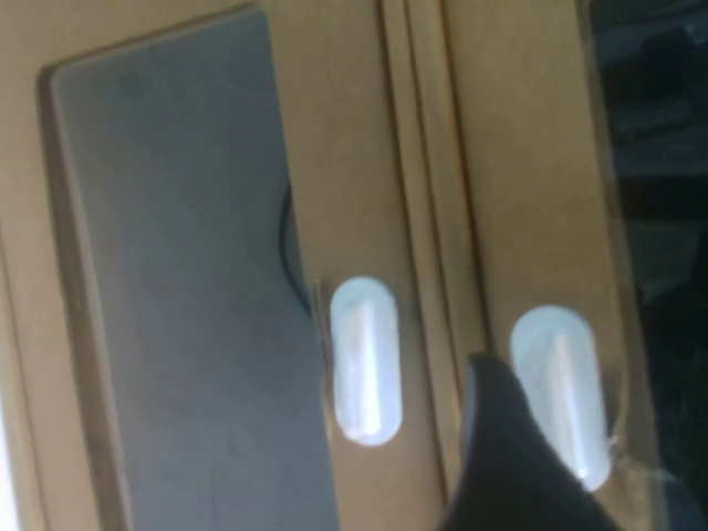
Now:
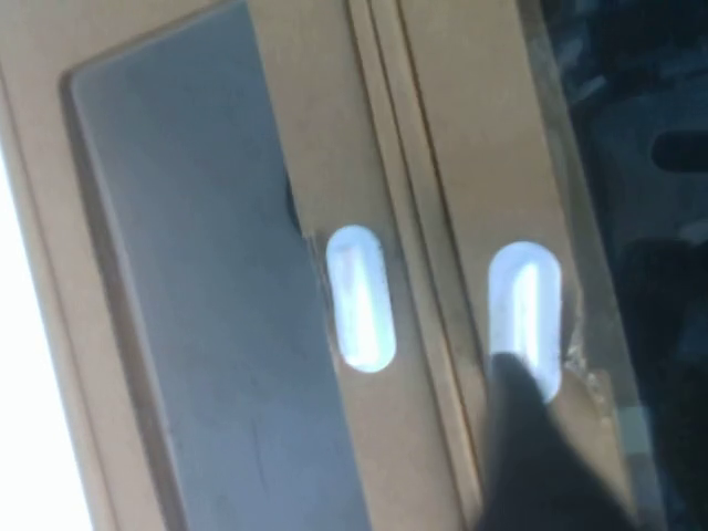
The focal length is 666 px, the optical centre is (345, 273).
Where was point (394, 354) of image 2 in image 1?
[398, 427]
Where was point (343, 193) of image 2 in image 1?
[356, 238]
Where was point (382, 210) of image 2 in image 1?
[400, 263]
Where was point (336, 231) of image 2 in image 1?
[345, 282]
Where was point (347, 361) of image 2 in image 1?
[343, 430]
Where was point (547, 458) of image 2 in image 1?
on the gripper
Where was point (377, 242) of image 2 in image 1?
[392, 299]
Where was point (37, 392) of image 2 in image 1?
out of view
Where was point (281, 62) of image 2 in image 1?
[299, 84]
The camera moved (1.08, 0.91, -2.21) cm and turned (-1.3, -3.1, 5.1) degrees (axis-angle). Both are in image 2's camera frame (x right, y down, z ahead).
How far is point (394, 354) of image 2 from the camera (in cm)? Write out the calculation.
In image 1: (398, 427)
Lens distortion: small
With the camera's turn undone = (398, 427) rotated by (1.3, 3.1, -5.1) degrees = (447, 405)
Shift in x = 447 - 394 = 53 px
Pixels from centre = 447 - 345 = 102 px
Depth = (focal length · move right - pixels from centre · move ahead) / shift = (666 · 1.08 - 102 · (-2.21)) / 53 = (719.28 - (-225.42)) / 53 = 944.7 / 53 = 17.8 cm
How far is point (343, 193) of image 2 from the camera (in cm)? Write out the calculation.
In image 1: (356, 238)
Lens distortion: small
With the camera's turn undone = (356, 238) rotated by (1.3, 3.1, -5.1) degrees = (388, 220)
Shift in x = 388 - 343 = 45 px
Pixels from centre = 388 - 345 = 43 px
Depth = (focal length · move right - pixels from centre · move ahead) / shift = (666 · 1.08 - 43 · (-2.21)) / 45 = (719.28 - (-95.03)) / 45 = 814.31 / 45 = 18.1 cm
